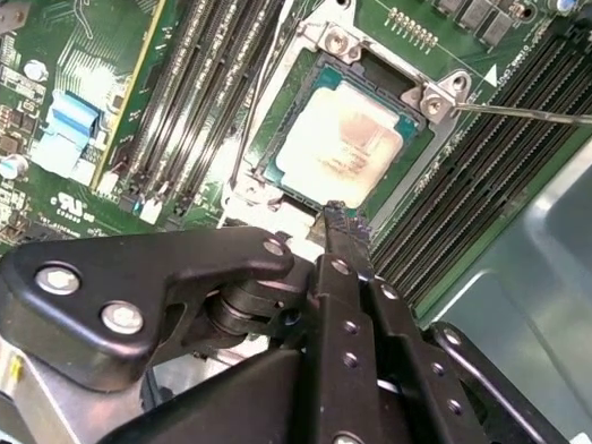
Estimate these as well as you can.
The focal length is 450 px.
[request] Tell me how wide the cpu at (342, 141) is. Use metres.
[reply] about 0.043 metres
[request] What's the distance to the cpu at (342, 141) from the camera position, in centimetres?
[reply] about 18.4 centimetres
